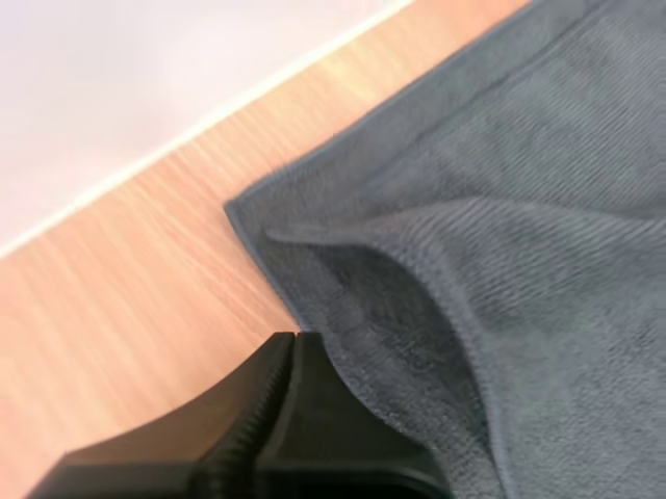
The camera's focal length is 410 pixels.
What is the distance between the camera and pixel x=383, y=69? 17.8 cm
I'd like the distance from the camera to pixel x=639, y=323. 15.7 cm
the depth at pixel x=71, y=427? 13.5 cm
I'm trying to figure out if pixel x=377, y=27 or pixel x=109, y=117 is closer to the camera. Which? pixel x=109, y=117
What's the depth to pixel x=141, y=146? 15.0 cm
